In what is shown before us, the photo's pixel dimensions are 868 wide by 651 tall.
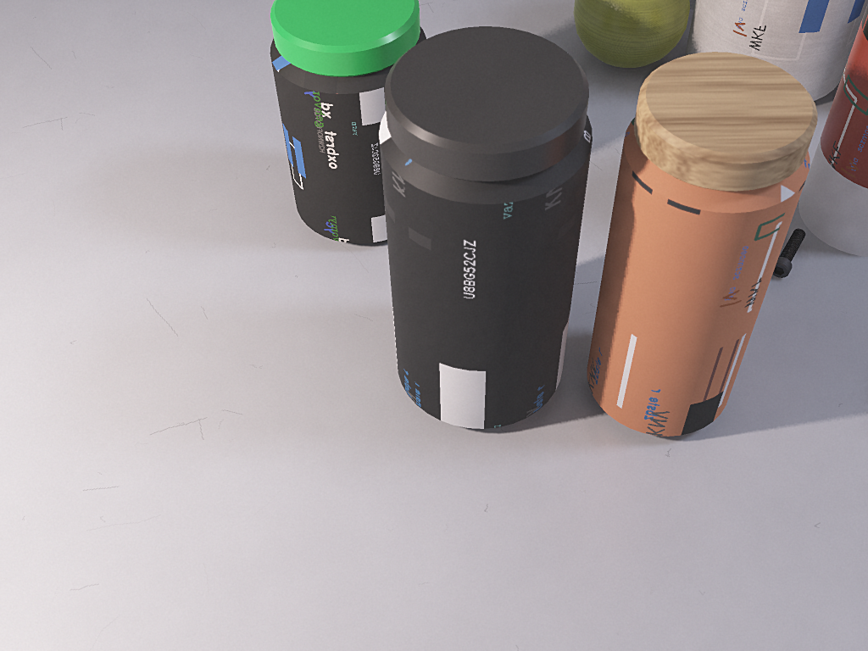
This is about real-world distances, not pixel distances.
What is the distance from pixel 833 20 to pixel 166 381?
0.370 m

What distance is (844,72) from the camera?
0.438m

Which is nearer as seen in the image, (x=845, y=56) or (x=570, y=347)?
(x=570, y=347)

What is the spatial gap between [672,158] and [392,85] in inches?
3.60

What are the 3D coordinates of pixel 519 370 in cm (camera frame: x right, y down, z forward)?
(3.3, 1.7, 38.4)

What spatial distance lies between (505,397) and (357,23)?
0.164 metres

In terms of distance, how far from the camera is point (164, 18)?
0.615 m

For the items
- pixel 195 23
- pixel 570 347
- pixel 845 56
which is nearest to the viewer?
pixel 570 347

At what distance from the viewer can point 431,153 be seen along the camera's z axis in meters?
0.308

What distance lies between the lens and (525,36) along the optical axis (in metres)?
0.336

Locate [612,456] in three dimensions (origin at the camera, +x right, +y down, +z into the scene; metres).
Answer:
(0.073, 0.053, 0.406)

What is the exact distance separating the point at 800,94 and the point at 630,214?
2.54 inches

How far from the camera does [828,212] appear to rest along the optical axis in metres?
0.470

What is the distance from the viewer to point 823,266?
47.1 centimetres

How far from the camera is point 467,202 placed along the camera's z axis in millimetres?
313

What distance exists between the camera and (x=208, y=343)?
44.9 cm

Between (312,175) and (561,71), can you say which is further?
(312,175)
